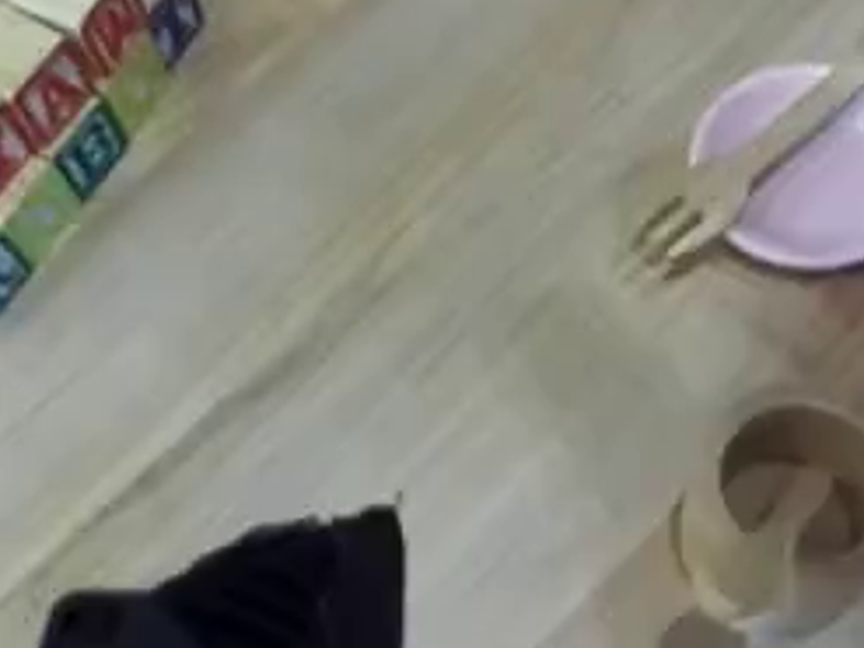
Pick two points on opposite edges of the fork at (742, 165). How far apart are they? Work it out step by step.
Actual span ~ 9.4 cm
Endpoints: (649, 263), (840, 63)
Span in pixels = sqrt((840 - 649)**2 + (263 - 63)**2) = 277 px
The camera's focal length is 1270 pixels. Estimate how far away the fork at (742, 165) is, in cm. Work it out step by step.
Distance = focal length * actual span / span in pixels = 1270 * 9.4 / 277 = 43.1 cm
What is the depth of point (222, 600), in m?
0.17
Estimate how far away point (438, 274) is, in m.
0.45
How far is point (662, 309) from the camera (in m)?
0.43
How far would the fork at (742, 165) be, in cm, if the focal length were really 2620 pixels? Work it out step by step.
Distance = focal length * actual span / span in pixels = 2620 * 9.4 / 277 = 88.9 cm
